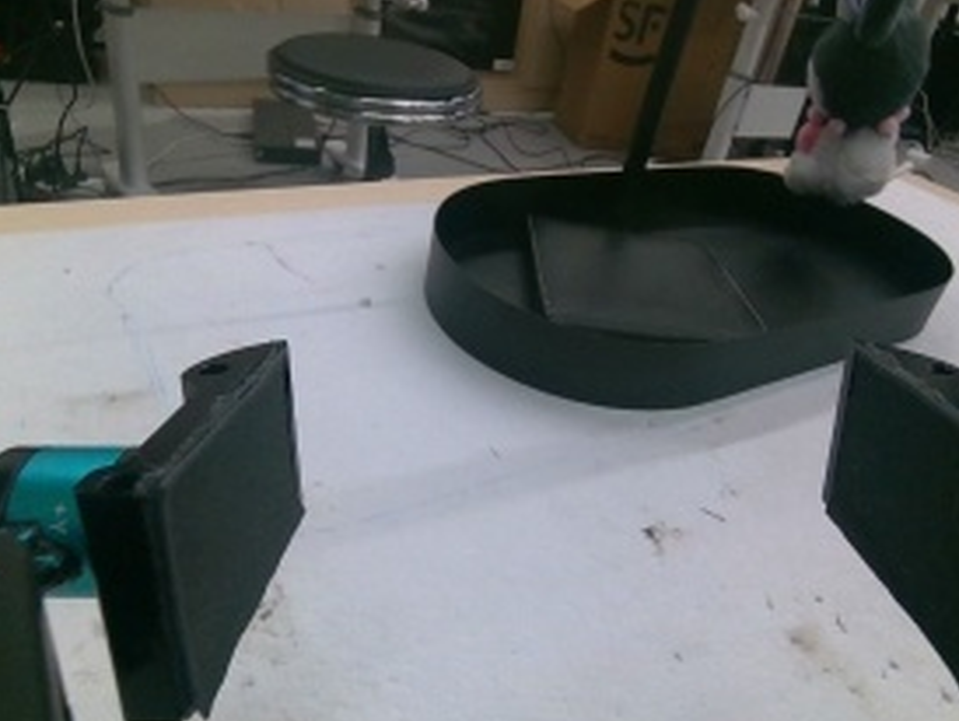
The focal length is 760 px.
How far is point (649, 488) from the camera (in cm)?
25.6
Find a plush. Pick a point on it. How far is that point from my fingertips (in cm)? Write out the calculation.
Where the fingertips would meet: at (562, 431), depth ≈ 11.4 cm
Plush: at (869, 54), depth ≈ 39.2 cm
Forward = object depth - fingertip depth = 39.2 - 11.4 = 27.8 cm
Right of the fingertips ≈ 18.4 cm
Down from the fingertips ≈ -17.8 cm
Total distance = √(forward² + right² + down²) = √(27.8² + 18.4² + (-17.8)²) = 37.8 cm
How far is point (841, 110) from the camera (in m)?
0.416
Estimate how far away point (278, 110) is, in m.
2.278
